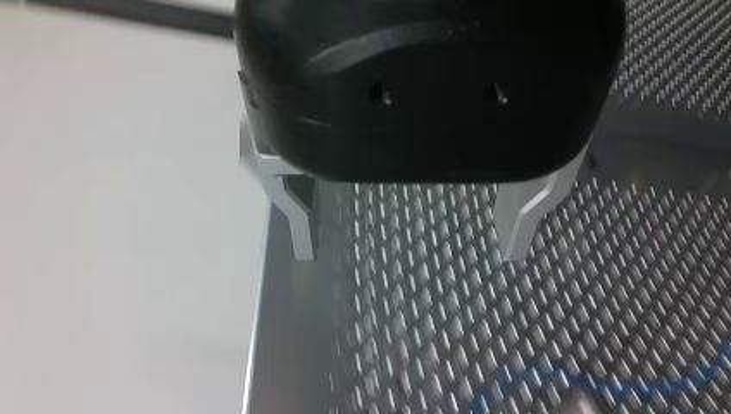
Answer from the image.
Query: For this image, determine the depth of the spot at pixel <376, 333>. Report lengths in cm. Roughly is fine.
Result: 34 cm from the camera.
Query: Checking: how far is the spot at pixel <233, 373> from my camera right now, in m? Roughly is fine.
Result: 0.31 m, roughly.
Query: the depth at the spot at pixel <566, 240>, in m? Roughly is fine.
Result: 0.43 m or so.
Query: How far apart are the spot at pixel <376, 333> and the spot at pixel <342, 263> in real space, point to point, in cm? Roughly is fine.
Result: I'd say 6 cm.
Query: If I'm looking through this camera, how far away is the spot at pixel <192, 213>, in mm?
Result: It's about 369 mm away.
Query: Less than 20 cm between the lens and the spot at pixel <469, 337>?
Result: No
